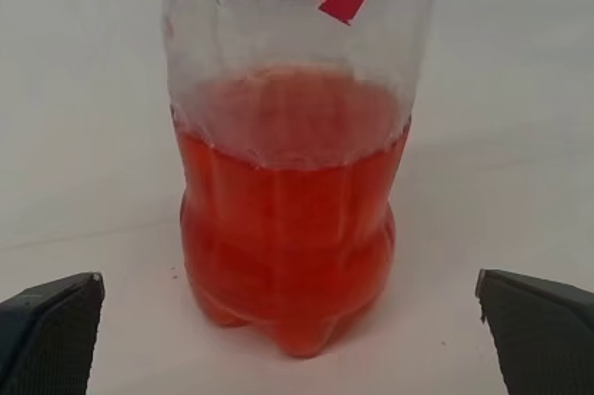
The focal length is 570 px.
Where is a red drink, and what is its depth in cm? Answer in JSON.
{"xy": [286, 217], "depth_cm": 13.7}
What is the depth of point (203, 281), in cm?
15.8
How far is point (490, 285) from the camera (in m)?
0.10
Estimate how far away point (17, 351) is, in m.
0.07
